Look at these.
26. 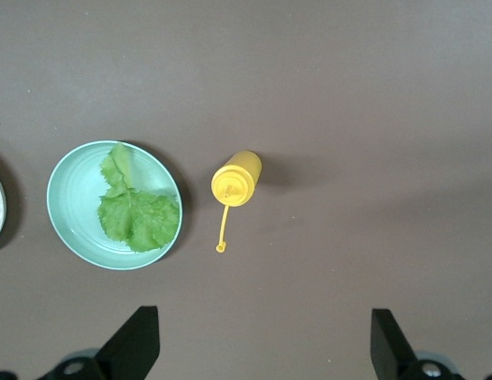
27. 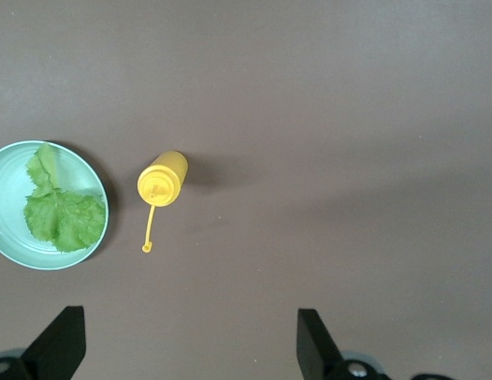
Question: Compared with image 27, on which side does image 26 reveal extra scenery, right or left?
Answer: left

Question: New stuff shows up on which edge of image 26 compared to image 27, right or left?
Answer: left

